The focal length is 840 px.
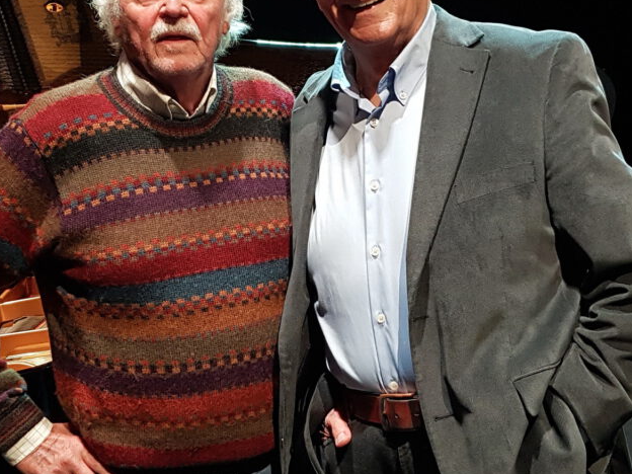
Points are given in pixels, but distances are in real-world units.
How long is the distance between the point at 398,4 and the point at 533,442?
0.76m

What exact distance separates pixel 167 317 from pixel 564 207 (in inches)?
27.0

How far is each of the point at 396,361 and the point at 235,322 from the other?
29 cm

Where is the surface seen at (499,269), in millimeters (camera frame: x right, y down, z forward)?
(288, 51, 1345)

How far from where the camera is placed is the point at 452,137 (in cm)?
138

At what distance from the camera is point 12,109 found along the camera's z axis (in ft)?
9.05

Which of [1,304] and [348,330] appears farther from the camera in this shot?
[1,304]

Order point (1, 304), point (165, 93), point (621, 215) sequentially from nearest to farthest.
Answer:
point (621, 215)
point (165, 93)
point (1, 304)

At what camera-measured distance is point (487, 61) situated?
4.67 feet

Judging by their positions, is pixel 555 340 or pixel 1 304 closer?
pixel 555 340

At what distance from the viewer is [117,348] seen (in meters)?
1.48

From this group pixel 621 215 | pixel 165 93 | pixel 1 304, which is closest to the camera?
pixel 621 215

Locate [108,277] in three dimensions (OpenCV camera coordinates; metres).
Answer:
(-0.36, 0.07, 1.45)

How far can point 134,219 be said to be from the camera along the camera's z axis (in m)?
1.46

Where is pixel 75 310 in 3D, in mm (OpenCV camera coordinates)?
(-432, 132, 1496)

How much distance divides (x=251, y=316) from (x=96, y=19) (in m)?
1.59

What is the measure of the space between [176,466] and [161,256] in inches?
15.0

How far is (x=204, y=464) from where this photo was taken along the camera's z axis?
5.00ft

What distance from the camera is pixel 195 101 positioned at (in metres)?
1.57

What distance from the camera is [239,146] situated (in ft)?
5.19

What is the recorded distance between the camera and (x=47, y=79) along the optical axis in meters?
2.79

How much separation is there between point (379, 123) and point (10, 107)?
171 centimetres
